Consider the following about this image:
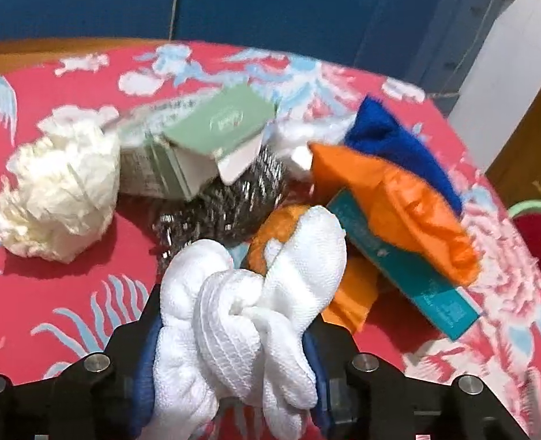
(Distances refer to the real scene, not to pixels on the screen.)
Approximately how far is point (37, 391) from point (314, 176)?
14.9cm

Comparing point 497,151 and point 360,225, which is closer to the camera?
point 360,225

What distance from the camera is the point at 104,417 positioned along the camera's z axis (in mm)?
63

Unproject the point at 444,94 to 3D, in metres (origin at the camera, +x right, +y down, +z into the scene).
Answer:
(0.686, -0.468, 1.202)

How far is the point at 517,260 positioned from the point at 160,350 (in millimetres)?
271

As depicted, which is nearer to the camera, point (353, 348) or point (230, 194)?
point (353, 348)

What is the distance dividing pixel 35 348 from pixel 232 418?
0.286 feet

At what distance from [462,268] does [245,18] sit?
56.1 cm

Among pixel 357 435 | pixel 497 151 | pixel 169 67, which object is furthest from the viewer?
pixel 497 151

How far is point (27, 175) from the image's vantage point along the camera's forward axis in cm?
10.8

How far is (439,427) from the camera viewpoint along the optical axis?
6.9cm

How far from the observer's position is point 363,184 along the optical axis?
14.7cm

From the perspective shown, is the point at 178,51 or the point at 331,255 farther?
the point at 178,51

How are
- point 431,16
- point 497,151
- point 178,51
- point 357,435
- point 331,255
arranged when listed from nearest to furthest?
point 357,435
point 331,255
point 178,51
point 431,16
point 497,151

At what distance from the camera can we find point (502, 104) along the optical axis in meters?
1.150

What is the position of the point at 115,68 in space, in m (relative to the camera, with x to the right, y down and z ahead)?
(-0.131, -0.129, 0.263)

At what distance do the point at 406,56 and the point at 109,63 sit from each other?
0.884m

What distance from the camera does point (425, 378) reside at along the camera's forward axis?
157mm

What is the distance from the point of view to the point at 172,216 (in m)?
0.150

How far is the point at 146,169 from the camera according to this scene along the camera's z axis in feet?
0.451

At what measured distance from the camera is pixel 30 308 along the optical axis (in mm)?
129

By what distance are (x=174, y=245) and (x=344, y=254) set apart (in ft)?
0.265

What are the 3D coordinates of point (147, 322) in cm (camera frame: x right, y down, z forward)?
(-3.3, 2.9, 9.2)
